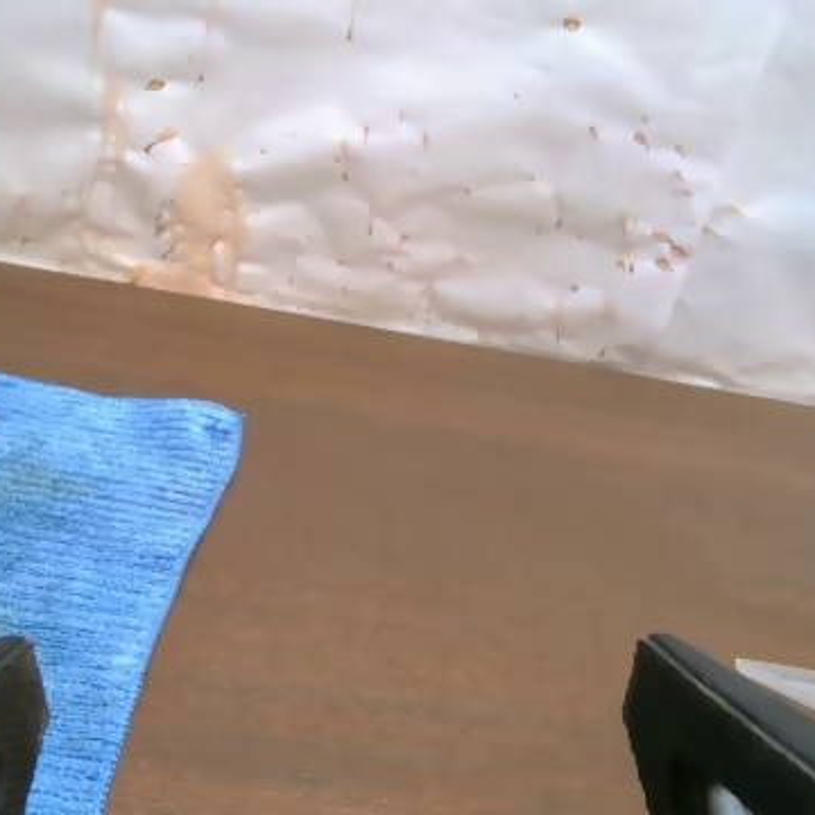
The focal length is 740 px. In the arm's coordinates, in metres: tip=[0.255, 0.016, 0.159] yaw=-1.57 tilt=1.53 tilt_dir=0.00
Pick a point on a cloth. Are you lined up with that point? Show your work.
Cloth: pixel (62, 544)
Going straight down, the gripper lands: below the image
Offset right in the image: about -0.105 m
Offset up in the image: about 0.189 m
Image right, in the arm's axes = (cos(yaw), sin(yaw)) = (cos(-1.57), sin(-1.57)) = (0.001, -1.000)
Image up, in the arm's axes = (-sin(yaw), cos(yaw)) = (1.000, 0.001)
Move = offset right * image right + offset up * image up = -0.105 * (0.001, -1.000) + 0.189 * (1.000, 0.001) = (0.189, 0.105) m
Goal = tip + move = (0.255, 0.016) + (0.189, 0.105) = (0.444, 0.121) m
Distance to move = sqrt(0.189^2 + 0.105^2) = 0.216 m
Lined up (within 0.02 m)? 0.216 >= 0.02, so no
